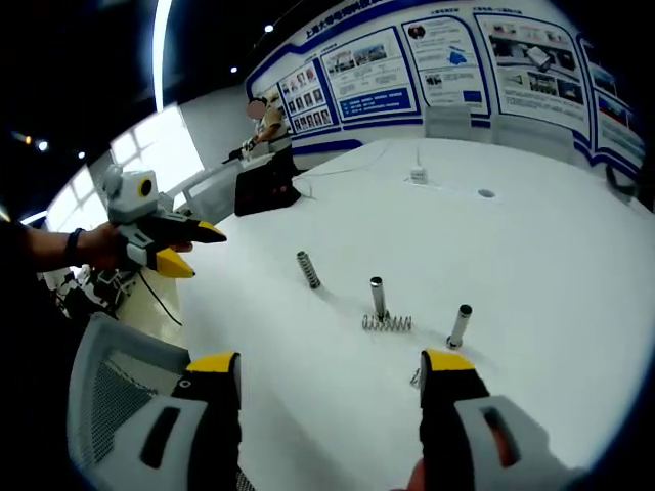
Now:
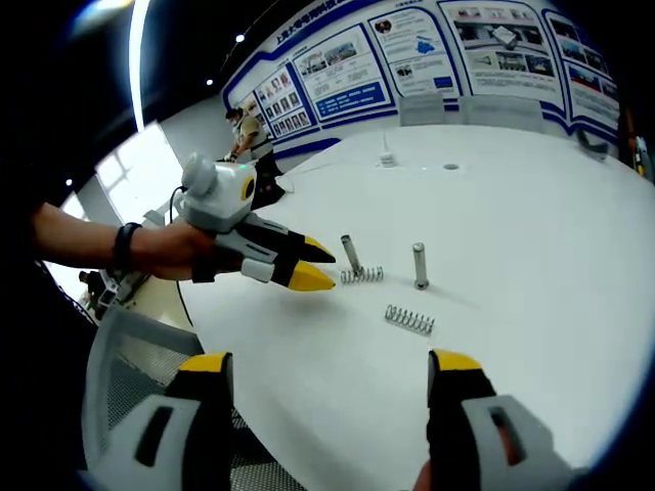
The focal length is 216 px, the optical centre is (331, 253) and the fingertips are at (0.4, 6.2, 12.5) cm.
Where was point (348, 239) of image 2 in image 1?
[379, 283]
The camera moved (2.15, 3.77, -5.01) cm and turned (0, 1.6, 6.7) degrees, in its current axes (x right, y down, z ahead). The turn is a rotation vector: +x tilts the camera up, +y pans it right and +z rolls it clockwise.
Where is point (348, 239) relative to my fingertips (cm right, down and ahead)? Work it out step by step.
In image 1: (379, 283)
Lens distortion: small
Without the rotation = (379, 283) rotated by (0, -1.6, -6.7) degrees = (376, 277)
Disparity in y = 277 - 239 = 38 px
Pixels from centre = 277 - 253 = 24 px
Depth = (focal length · move down - pixels from centre · move ahead) / disparity = (216 · 3.77 - 24 · (-5.01)) / 38 = (814.32 - (-120.24)) / 38 = 934.56 / 38 = 24.6 cm
Right of the camera = (x - centre x) · depth / focal length = (348 - 331) · 24.6 / 216 = 1.9 cm
Down from the camera = (y - centre y) · depth / focal length = (239 - 253) · 24.6 / 216 = -1.6 cm
Offset = (right, down, depth) - fingertips = (1.9, -1.6, 24.6) - (0.4, 6.2, 12.5) = (1.5, -7.8, 12.1) cm
Between the fingers? no
